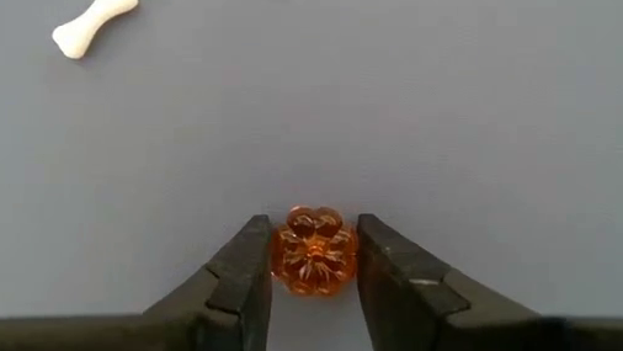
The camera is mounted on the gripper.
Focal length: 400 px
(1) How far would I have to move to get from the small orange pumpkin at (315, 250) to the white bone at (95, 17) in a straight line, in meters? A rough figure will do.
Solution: I'd say 0.08 m.
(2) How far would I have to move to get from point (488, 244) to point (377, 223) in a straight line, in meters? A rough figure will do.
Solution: I'd say 0.03 m.
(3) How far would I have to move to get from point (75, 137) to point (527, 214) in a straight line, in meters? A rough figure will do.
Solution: I'd say 0.12 m.
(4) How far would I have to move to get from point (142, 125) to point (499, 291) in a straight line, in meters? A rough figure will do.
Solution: I'd say 0.10 m.
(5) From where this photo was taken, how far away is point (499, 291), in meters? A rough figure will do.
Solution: Estimated at 0.11 m.
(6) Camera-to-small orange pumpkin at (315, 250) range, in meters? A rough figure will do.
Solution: Roughly 0.10 m.
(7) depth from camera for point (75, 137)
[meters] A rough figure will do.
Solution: Approximately 0.10 m.
